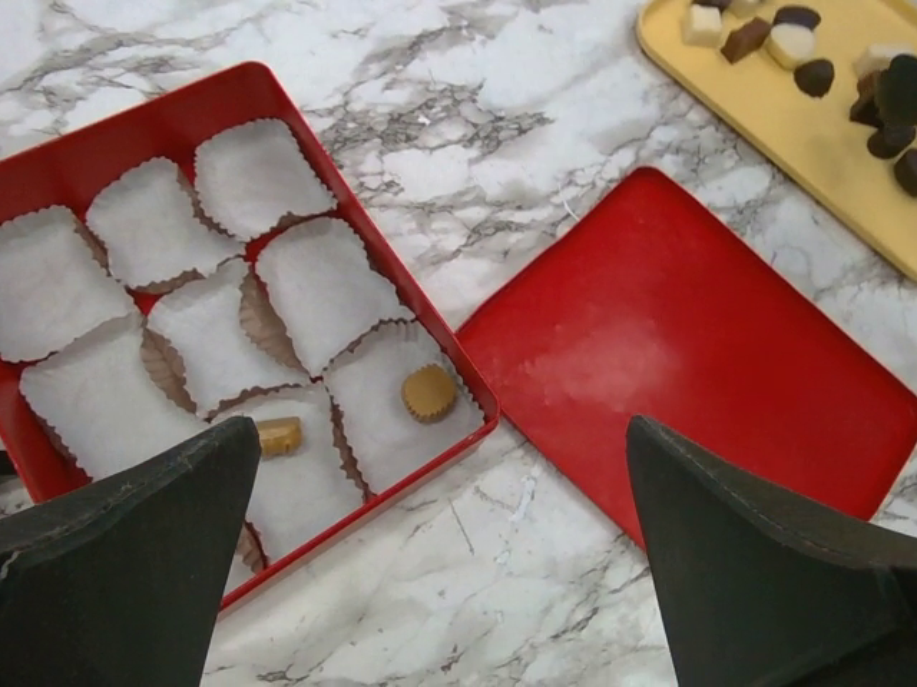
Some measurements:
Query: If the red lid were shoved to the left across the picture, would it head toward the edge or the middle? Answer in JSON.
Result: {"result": "the middle"}
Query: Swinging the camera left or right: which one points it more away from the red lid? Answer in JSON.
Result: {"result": "left"}
